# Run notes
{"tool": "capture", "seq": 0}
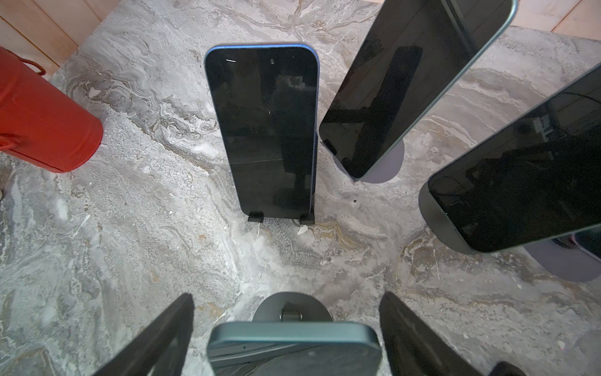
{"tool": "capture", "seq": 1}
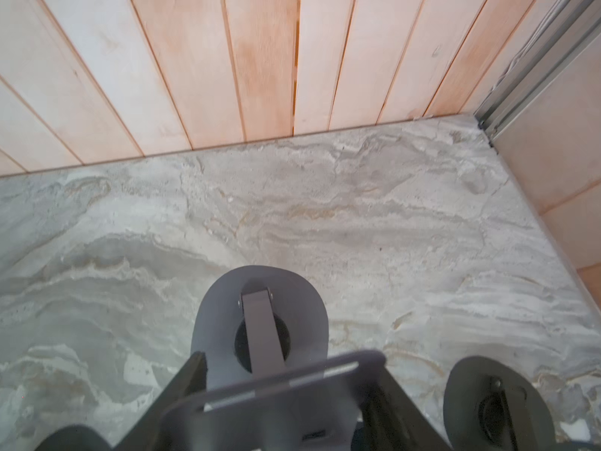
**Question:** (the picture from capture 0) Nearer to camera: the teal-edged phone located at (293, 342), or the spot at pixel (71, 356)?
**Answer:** The teal-edged phone located at (293, 342)

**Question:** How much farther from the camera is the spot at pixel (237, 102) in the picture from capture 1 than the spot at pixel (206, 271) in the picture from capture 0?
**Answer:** 0.059 meters

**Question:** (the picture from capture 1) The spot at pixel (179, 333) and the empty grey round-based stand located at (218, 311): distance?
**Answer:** About 0.098 meters

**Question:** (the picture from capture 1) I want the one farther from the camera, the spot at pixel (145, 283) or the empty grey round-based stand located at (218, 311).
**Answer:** The spot at pixel (145, 283)

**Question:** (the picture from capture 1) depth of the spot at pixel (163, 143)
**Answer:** About 0.308 meters

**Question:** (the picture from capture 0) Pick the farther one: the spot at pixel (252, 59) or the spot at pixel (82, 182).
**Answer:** The spot at pixel (82, 182)

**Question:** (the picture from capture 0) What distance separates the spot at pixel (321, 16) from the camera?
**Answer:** About 0.349 meters

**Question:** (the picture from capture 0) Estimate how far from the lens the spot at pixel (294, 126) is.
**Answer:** About 0.148 meters

